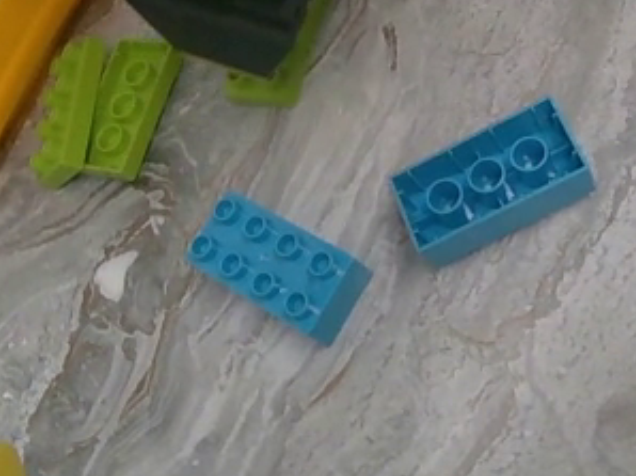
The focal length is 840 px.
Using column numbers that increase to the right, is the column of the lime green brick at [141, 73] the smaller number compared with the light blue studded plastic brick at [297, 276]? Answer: yes
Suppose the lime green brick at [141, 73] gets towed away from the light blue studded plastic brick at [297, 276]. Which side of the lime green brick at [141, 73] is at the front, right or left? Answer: left
